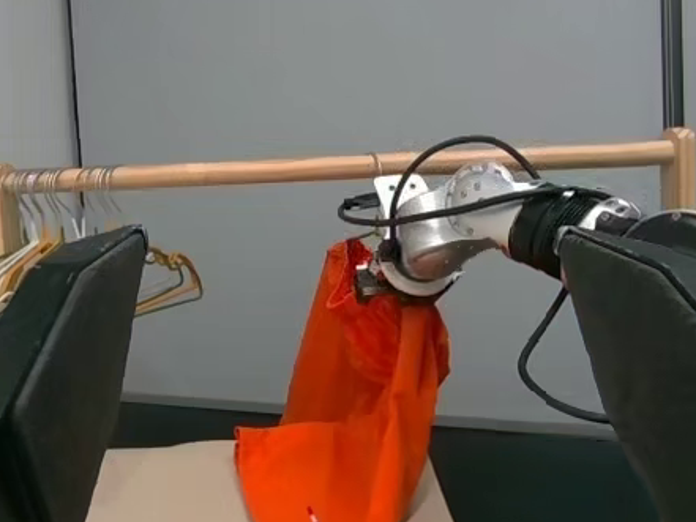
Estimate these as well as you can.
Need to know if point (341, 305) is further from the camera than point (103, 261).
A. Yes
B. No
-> A
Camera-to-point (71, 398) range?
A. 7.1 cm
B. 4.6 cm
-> A
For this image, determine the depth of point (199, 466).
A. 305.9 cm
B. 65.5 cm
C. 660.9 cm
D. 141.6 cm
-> B
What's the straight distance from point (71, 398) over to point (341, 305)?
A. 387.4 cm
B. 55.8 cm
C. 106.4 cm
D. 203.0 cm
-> B
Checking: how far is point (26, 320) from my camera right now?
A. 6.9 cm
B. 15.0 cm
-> A
